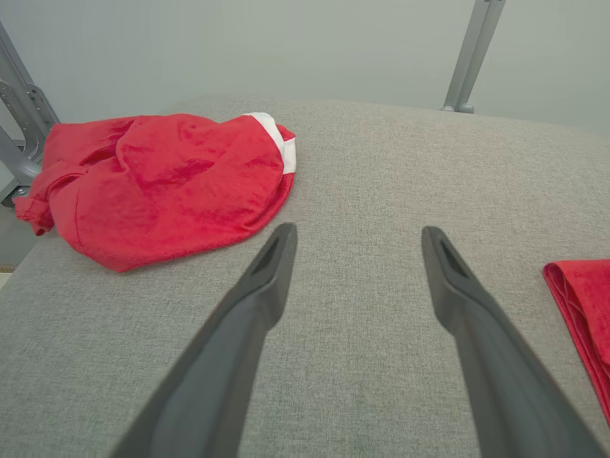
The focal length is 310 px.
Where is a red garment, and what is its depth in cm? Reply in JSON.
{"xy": [161, 186], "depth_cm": 25.6}
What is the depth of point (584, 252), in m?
0.27
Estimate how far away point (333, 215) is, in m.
0.28
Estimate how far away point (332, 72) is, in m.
0.68
